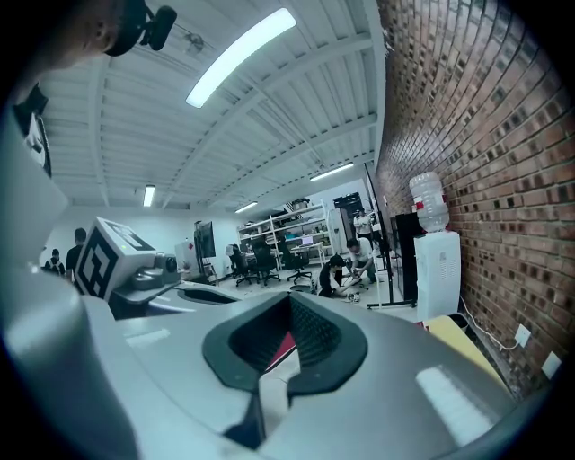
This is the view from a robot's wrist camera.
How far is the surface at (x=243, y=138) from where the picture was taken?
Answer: about 83.3 in
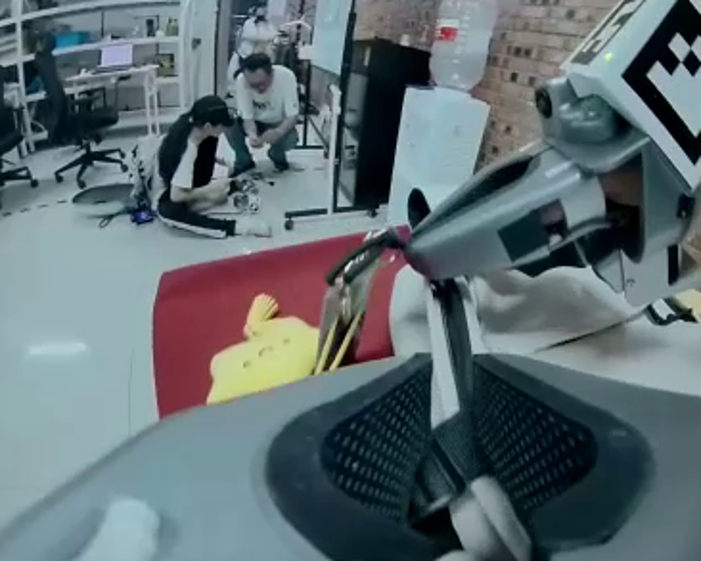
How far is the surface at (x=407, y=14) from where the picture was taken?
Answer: about 58.2 in
